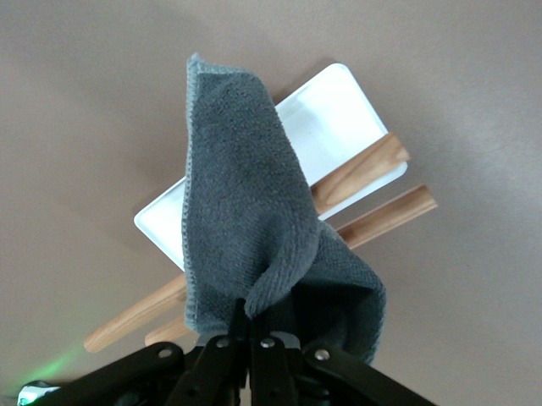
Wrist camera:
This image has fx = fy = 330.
1. How far does the camera sit from the cloth at (245, 221)?
A) 765 mm
B) 350 mm
C) 160 mm
D) 73 mm
C
2. Tell me which of the spot at (278, 75) and the spot at (147, 183) is more distant from the lens.
A) the spot at (147, 183)
B) the spot at (278, 75)
A
3. How far is the tray at (326, 119) from where the picture was taken?
A) 259 mm
B) 137 mm
A
4. Are the camera and the spot at (318, 250) separated by more than 300 mm?
A) Yes
B) No
B
5. How far is the spot at (131, 359) from where the picture was taken?
A) 16 mm
B) 31 mm
C) 108 mm
D) 58 mm
C
